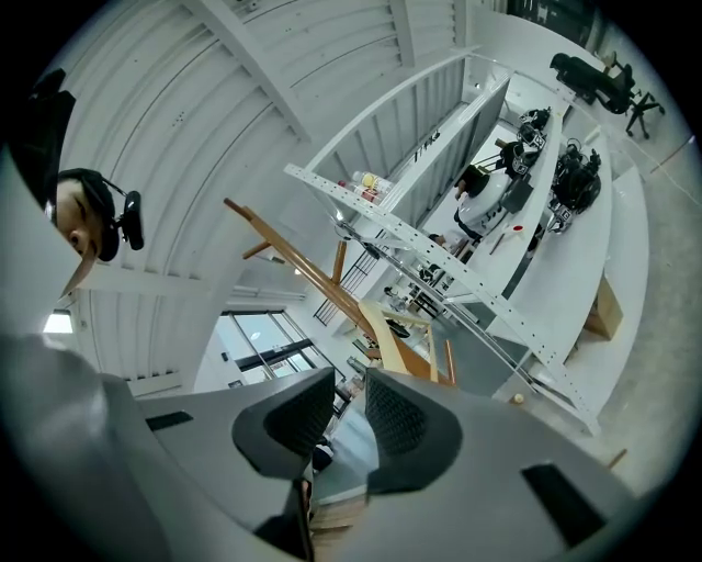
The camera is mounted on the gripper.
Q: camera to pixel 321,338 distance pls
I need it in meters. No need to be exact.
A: 6.19 meters
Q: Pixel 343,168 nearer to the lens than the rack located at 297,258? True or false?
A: False
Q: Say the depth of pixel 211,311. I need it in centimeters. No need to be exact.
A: 156 centimeters
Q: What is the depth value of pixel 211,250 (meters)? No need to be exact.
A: 1.37 meters
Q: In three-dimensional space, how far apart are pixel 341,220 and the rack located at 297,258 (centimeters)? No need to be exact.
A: 90 centimeters
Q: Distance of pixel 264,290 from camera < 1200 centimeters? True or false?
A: True
